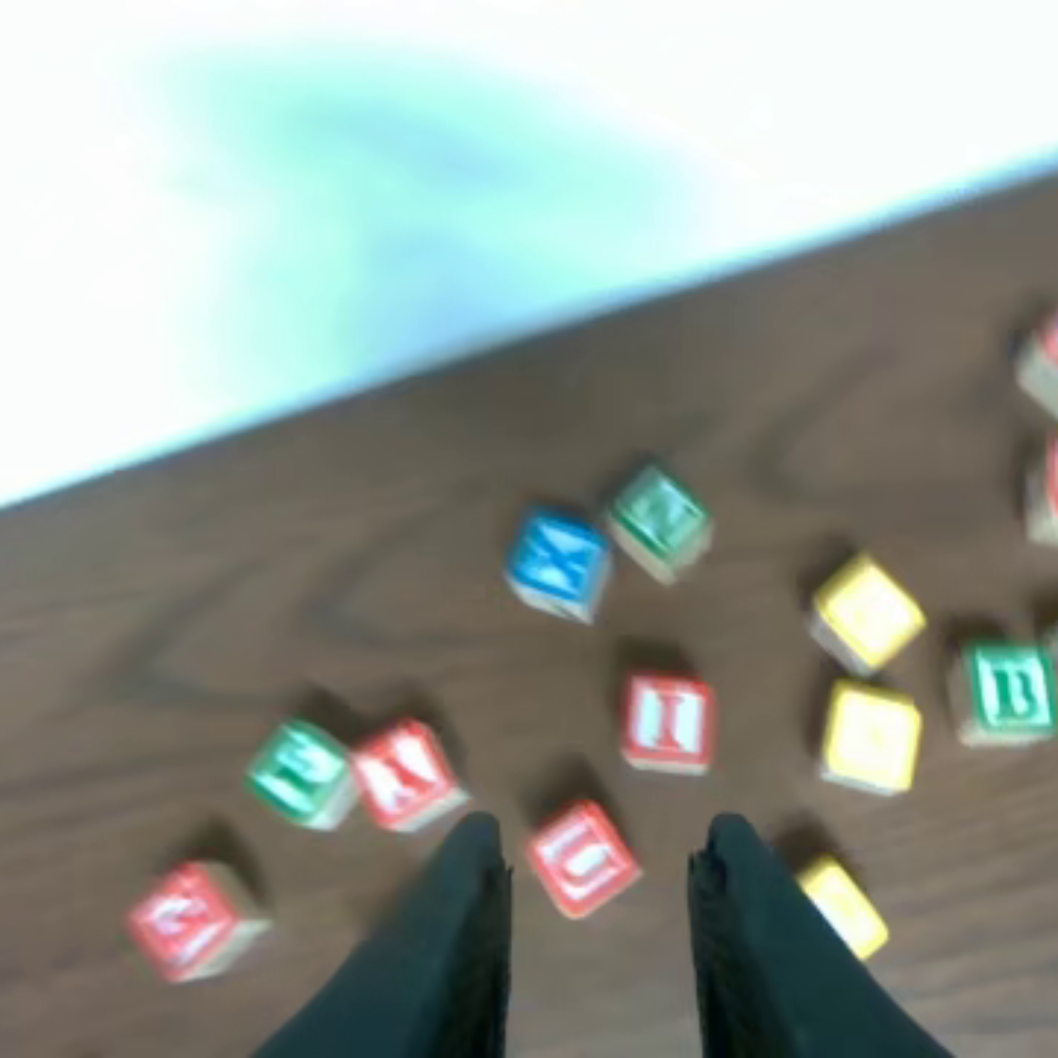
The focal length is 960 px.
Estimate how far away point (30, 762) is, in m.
0.400
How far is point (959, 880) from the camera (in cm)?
35.9
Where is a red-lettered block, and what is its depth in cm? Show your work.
Position in the image: (665, 703)
Endpoints: (664, 771), (673, 678)
Size in the image = √((673 - 664)² + (771 - 678)²) = 93 px
True size ≈ 3.5 cm
Distance = focal length × true size / size in the image = 960 × 3.5 / 93 = 36.1 cm
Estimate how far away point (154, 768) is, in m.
0.396
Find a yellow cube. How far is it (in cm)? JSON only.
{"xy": [836, 880], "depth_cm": 33.5}
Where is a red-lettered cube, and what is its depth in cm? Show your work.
Position in the image: (580, 856)
Endpoints: (554, 821), (608, 902)
Size in the image = √((608 - 554)² + (902 - 821)²) = 97 px
True size ≈ 3.4 cm
Distance = focal length × true size / size in the image = 960 × 3.4 / 97 = 33.6 cm
